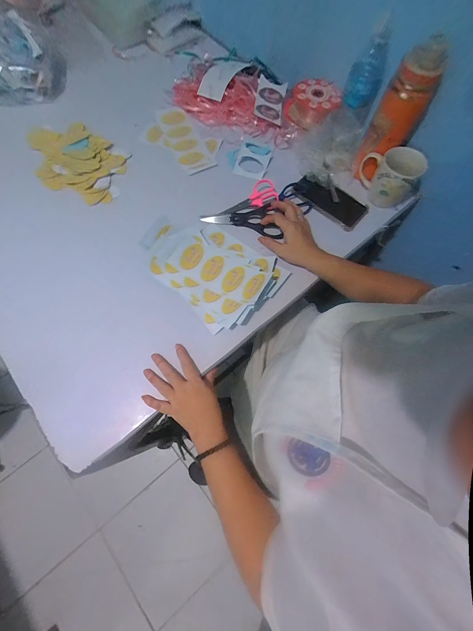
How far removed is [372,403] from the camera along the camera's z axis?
0.831 ft

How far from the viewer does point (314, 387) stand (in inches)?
11.41

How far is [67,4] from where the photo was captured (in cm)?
79.0

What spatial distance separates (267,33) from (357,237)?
609 mm

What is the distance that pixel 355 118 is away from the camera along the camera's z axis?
0.538 meters

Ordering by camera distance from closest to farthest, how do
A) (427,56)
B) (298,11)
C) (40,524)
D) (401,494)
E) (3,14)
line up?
(401,494) < (427,56) < (298,11) < (3,14) < (40,524)

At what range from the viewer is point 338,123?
1.823 feet

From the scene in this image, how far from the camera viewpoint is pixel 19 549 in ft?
3.160

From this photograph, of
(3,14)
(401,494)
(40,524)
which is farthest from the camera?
(40,524)

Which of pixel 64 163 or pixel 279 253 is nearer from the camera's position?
pixel 279 253

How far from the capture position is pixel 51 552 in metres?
0.993

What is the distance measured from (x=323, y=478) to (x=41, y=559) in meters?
1.366

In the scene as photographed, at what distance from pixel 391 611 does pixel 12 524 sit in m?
1.433

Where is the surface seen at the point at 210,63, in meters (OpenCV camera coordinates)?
(-0.075, -0.728, 0.760)

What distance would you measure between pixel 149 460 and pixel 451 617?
1.167 metres

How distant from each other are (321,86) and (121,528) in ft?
4.990

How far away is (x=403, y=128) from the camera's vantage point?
1.641ft

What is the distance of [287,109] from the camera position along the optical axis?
619 mm

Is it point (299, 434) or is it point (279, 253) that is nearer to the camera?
point (299, 434)

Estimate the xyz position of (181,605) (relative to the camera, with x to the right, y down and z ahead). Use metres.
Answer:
(-0.206, 1.077, 0.928)

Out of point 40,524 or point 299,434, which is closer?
point 299,434

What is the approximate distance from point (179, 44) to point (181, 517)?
166.0 cm

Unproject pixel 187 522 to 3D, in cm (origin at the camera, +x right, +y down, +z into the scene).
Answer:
(-20.6, 86.6, 105.4)
